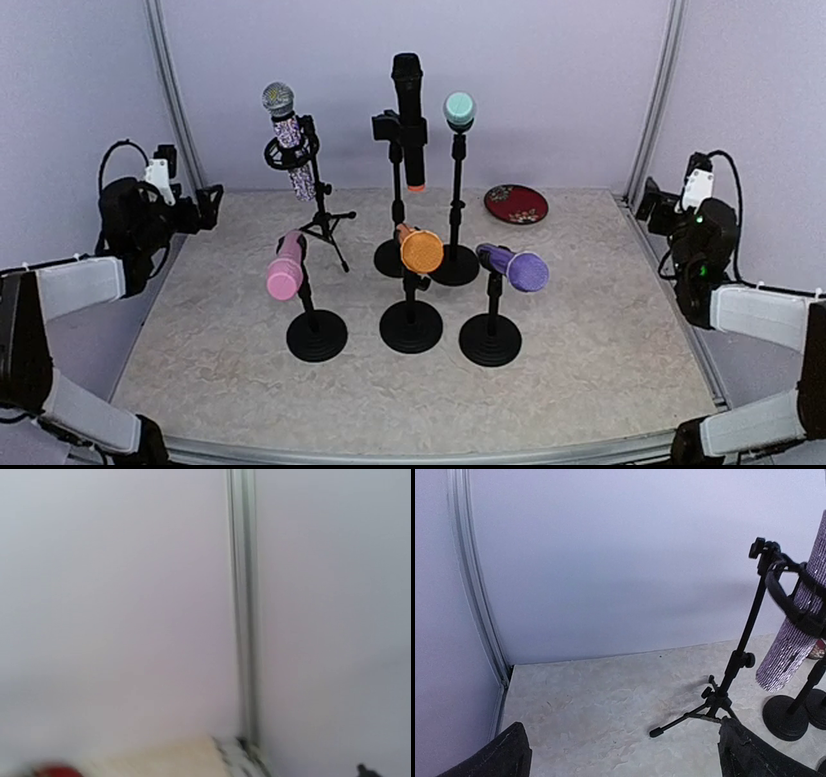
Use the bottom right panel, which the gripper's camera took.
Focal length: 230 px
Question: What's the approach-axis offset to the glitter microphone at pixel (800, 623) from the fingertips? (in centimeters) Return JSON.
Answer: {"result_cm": 4.8}

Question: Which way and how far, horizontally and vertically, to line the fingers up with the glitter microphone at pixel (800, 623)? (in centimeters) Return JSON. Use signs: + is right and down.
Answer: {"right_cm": 12.3, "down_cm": -3.3}

